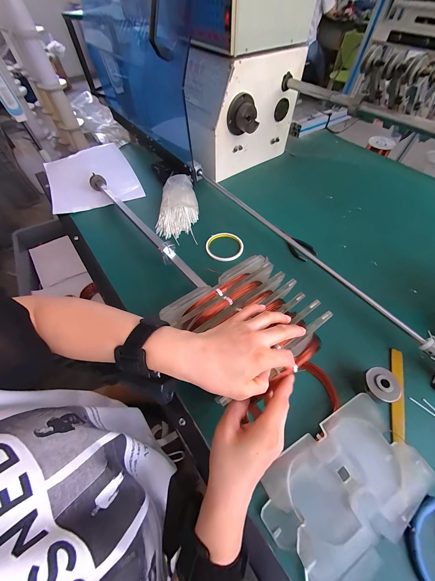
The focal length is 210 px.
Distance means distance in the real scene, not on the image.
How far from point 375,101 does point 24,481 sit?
2.636ft

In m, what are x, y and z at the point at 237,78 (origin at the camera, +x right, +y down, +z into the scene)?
(0.047, -0.508, 0.515)

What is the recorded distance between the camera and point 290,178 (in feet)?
2.327

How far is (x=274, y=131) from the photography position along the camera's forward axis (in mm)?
688

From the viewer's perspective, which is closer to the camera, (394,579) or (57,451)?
(57,451)

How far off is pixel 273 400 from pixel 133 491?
0.543 ft

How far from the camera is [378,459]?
28.2cm

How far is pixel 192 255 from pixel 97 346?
1.073ft

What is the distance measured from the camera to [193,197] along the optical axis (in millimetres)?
597

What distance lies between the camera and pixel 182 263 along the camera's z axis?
1.468 feet

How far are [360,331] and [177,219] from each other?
48.6 centimetres

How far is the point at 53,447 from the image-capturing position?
0.173m

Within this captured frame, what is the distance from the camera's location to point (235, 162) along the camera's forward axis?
67.3 cm

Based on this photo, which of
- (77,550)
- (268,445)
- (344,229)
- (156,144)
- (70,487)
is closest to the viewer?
(77,550)

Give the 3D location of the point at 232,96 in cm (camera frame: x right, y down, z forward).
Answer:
(3.7, -47.8, 52.9)

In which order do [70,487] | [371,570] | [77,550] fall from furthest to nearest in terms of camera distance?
[371,570]
[70,487]
[77,550]

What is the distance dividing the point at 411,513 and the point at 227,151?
0.800m

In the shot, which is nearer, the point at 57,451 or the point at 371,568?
the point at 57,451

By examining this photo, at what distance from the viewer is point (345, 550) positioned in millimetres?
239

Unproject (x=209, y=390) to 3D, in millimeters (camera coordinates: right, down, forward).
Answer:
(-8, 100, 216)

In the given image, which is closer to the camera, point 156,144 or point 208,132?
point 208,132

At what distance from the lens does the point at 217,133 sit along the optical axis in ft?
1.883

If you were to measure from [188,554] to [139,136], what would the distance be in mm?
1102
